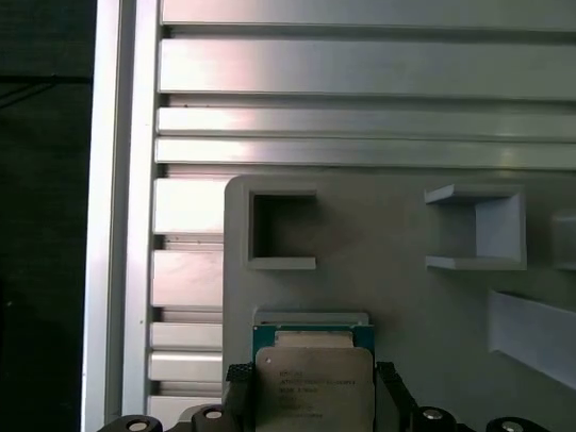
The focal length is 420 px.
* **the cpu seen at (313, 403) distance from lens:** 0.150 meters
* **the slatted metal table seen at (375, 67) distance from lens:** 0.237 meters
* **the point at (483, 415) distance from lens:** 0.221 meters
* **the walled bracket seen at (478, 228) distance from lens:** 0.223 meters
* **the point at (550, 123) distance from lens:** 0.235 meters
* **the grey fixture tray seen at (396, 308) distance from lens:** 0.224 meters
